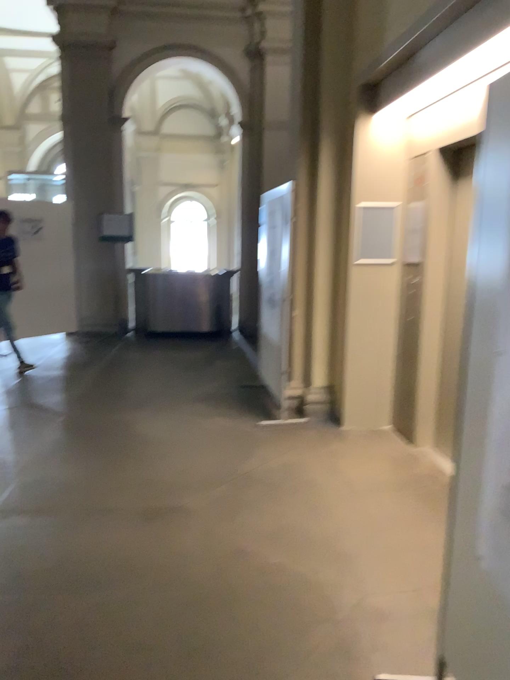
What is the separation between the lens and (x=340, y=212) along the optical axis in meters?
4.66

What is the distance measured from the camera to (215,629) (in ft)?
7.17

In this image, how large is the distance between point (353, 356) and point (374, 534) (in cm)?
182

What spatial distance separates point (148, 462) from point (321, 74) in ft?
11.0

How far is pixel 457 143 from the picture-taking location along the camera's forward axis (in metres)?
3.58

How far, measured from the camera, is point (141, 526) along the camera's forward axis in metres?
2.94

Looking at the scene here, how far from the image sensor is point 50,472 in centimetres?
358

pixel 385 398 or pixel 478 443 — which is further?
pixel 385 398

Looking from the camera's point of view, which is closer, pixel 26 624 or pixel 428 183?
pixel 26 624

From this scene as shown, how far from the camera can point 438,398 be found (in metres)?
4.00

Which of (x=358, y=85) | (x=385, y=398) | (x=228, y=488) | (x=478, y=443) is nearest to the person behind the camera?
(x=478, y=443)

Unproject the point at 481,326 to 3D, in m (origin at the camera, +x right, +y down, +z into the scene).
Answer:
(0.63, -0.03, 1.60)

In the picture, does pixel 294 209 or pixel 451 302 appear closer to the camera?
pixel 451 302

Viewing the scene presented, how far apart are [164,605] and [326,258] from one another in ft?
10.7

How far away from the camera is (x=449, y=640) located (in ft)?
6.01

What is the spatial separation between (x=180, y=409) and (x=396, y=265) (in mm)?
2180

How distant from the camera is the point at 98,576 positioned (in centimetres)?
250

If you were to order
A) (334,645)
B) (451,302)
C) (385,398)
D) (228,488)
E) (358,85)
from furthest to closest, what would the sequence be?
(385,398) → (358,85) → (451,302) → (228,488) → (334,645)

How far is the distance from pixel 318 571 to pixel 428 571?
495mm

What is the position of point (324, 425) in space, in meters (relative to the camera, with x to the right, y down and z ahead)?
(0.56, 0.72, 4.65)

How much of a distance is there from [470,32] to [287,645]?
9.29 feet

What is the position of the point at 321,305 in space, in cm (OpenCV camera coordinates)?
(57, -28, 491)

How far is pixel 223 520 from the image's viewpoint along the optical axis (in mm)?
3012
